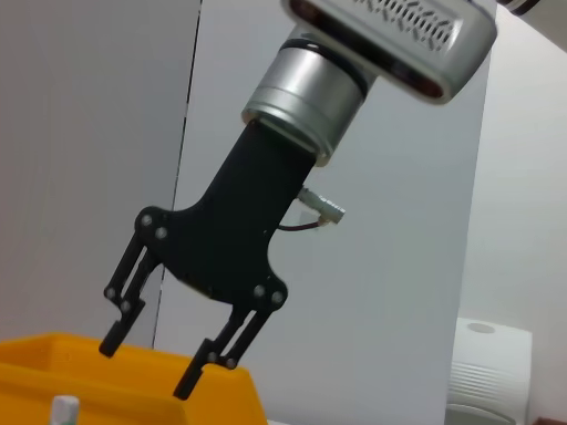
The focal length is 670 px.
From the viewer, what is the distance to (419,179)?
873mm

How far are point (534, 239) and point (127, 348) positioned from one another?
8.232 ft

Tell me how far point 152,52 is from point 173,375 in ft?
1.442

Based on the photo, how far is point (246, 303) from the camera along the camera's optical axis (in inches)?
13.77

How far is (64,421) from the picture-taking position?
1.154ft

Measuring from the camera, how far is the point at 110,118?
76.7 centimetres

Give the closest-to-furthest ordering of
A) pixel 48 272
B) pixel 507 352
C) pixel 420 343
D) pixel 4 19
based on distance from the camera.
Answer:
pixel 4 19
pixel 48 272
pixel 420 343
pixel 507 352

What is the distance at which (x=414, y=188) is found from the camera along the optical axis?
874mm

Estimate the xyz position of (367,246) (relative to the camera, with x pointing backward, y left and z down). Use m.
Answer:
(-0.882, -0.109, 0.044)

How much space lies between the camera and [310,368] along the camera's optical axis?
0.889 m

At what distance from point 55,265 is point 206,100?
0.339 meters

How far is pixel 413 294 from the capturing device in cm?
86.7

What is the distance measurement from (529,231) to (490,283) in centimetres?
26.8

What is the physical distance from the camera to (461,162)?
86.4 centimetres

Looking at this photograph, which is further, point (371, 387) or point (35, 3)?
point (371, 387)

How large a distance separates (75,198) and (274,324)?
322 mm

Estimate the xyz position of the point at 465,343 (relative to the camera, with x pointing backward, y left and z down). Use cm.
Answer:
(-272.4, -73.2, 52.9)

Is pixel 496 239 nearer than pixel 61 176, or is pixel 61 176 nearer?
pixel 61 176

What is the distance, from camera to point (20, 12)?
61.7cm

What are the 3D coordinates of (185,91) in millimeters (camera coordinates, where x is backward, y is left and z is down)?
(-929, 135, -167)

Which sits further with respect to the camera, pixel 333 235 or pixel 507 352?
pixel 507 352

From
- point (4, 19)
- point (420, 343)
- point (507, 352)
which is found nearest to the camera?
point (4, 19)

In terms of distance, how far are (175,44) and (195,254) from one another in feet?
1.991
